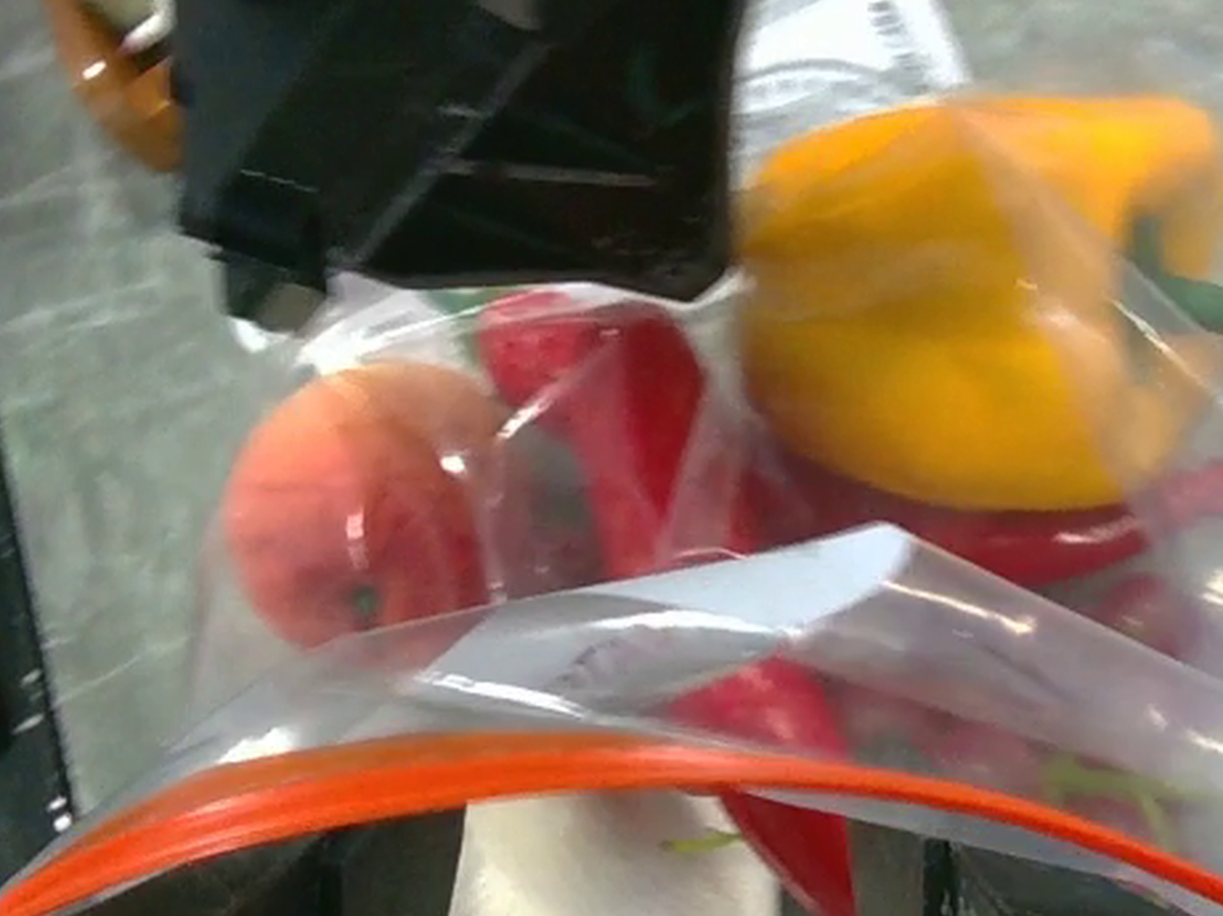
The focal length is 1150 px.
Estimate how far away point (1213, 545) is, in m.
0.216
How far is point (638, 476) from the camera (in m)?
0.198
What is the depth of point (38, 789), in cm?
29.2
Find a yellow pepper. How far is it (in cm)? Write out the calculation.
Location: (961, 378)
Edges: (1002, 99), (1002, 508)
Apparent size = 508 − 99 = 409 px
Actual size ≈ 6.4 cm
Distance = focal length × actual size / apparent size = 1150 × 6.4 / 409 = 18.0 cm
